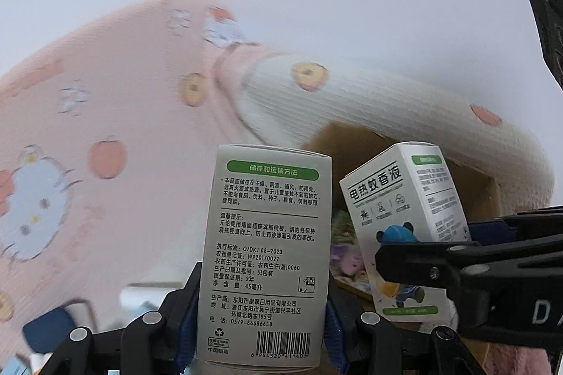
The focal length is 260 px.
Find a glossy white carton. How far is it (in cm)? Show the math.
Position in the image: (265, 254)
Edge pixels: (204, 252), (328, 266)
Span in the image = sqrt((328 - 204)**2 + (266 - 252)**2) = 125 px
True span ~ 5.1 cm
Depth = focal length * true span / span in the image = 260 * 5.1 / 125 = 10.6 cm
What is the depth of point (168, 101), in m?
0.397
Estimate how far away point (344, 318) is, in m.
0.088
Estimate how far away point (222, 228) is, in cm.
10.2
